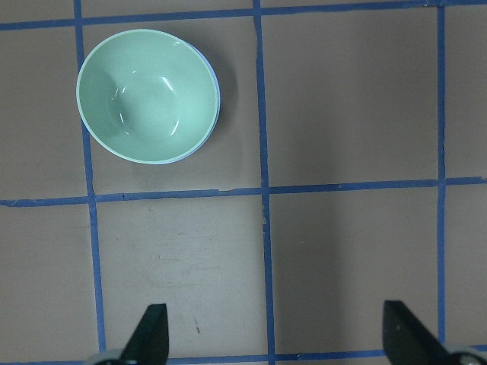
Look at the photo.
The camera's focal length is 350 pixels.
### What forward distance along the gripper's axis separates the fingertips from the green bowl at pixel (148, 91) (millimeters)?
approx. 325 millimeters

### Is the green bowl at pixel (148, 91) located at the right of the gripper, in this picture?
nope

